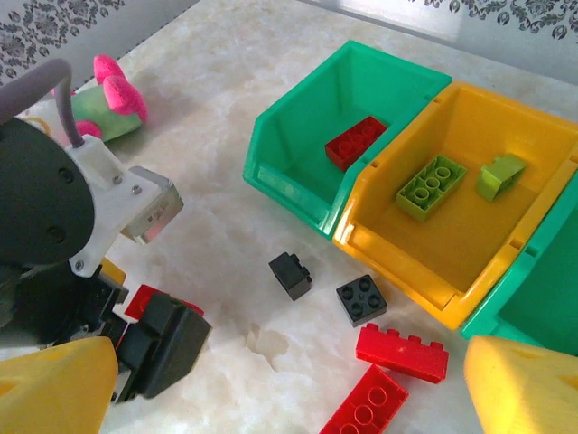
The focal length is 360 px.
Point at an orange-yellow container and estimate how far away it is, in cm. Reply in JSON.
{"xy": [446, 259], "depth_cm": 31.3}
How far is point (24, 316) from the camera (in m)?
0.177
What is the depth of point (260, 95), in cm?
47.7
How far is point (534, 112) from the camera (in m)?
0.285
